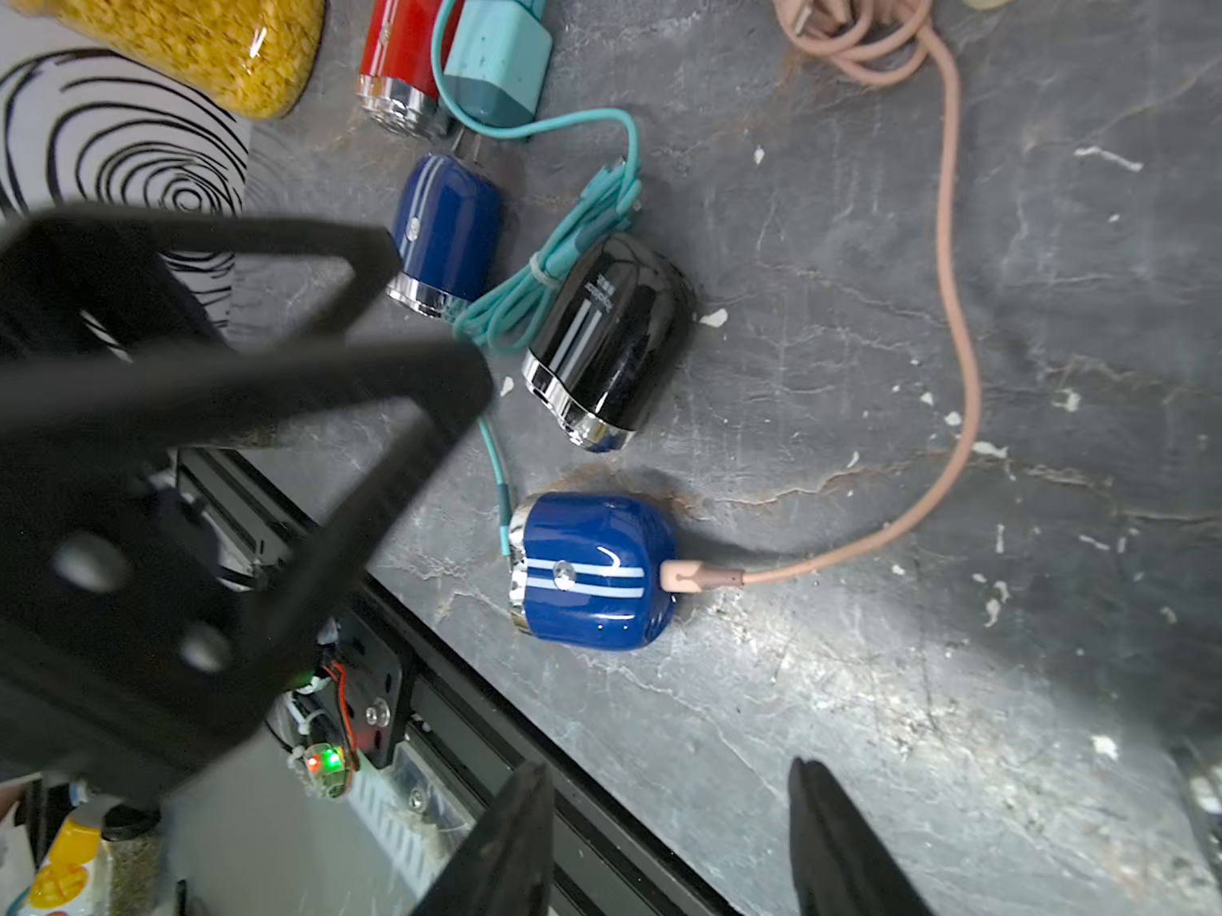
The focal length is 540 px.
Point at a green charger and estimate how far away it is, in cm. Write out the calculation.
Position in the image: (501, 51)
Edges: (451, 47), (545, 69)
Span in the image = √((545 - 451)² + (69 - 47)²) = 97 px
True span ≈ 4.3 cm
Distance = focal length · true span / span in the image = 540 · 4.3 / 97 = 23.9 cm
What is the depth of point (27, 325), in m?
0.112
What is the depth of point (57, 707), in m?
0.077
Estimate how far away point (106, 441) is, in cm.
7.2
